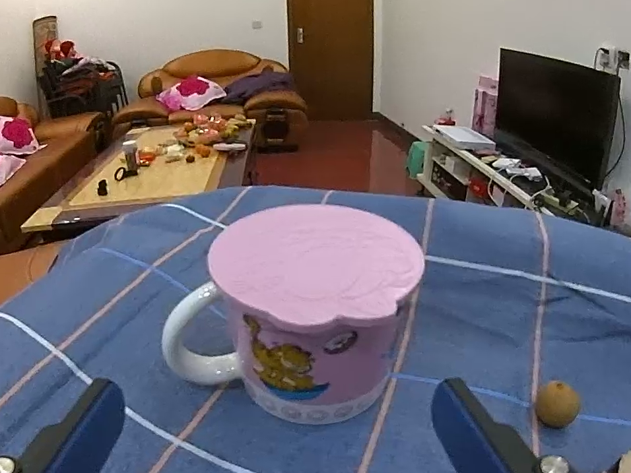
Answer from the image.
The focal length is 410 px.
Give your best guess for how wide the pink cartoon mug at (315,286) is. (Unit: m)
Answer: About 0.090 m, judging by the image.
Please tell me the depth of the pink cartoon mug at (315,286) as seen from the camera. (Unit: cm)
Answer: Around 16.5 cm.
